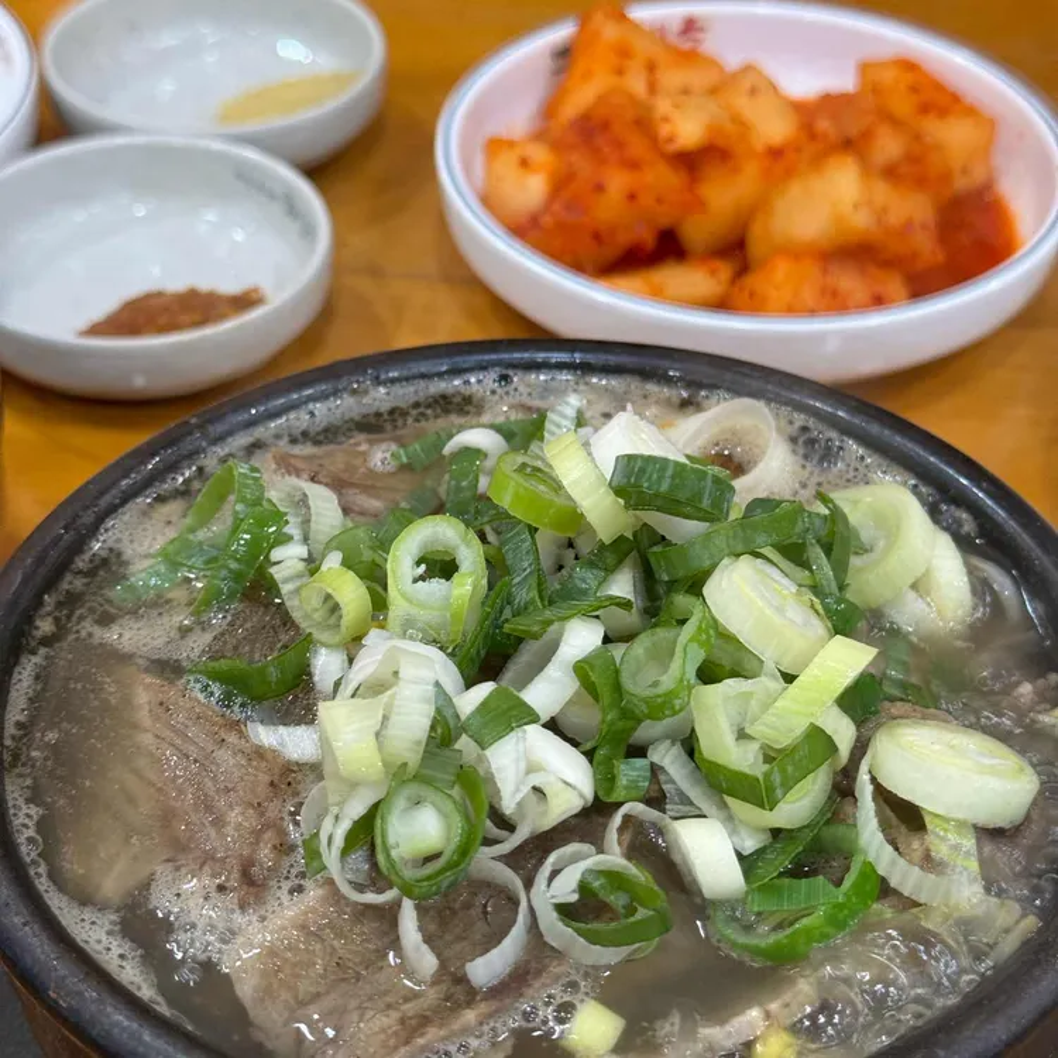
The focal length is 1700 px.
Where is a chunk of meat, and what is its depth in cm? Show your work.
Location: (161, 793)
Endpoints: (43, 768), (285, 818)
Span in the image = sqrt((285 - 43)^2 + (818 - 768)^2) = 247 px
True span ≈ 3.9 cm
Depth = focal length * true span / span in the image = 1700 * 3.9 / 247 = 26.8 cm
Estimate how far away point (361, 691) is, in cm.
25.9
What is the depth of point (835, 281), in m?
0.380
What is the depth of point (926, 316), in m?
0.365
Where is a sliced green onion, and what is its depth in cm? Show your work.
Location: (737, 540)
Endpoints: (652, 566), (821, 515)
Span in the image = sqrt((821 - 652)^2 + (566 - 515)^2) = 177 px
True span ≈ 2.8 cm
Depth = focal length * true span / span in the image = 1700 * 2.8 / 177 = 26.9 cm
